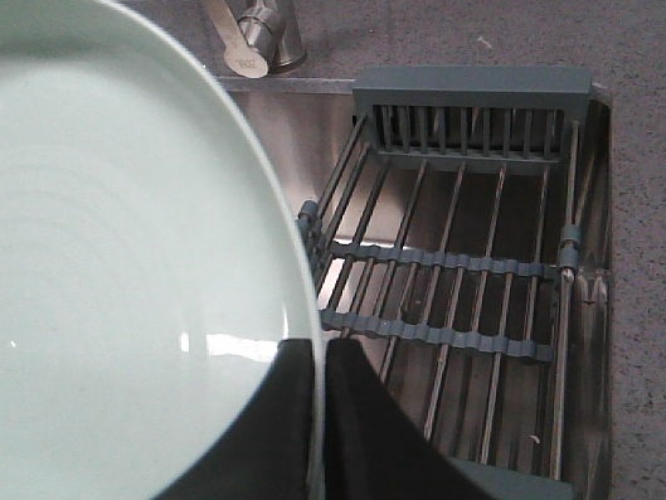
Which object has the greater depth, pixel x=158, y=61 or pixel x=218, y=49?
pixel x=218, y=49
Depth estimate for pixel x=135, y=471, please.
0.150 meters
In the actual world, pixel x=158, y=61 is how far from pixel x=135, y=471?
0.098 meters
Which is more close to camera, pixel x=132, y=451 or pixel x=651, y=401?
pixel x=132, y=451
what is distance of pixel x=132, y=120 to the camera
0.157 meters
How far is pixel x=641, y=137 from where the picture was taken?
0.432 meters
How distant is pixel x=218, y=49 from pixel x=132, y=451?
0.552 meters
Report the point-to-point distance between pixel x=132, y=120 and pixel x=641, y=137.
0.385 meters
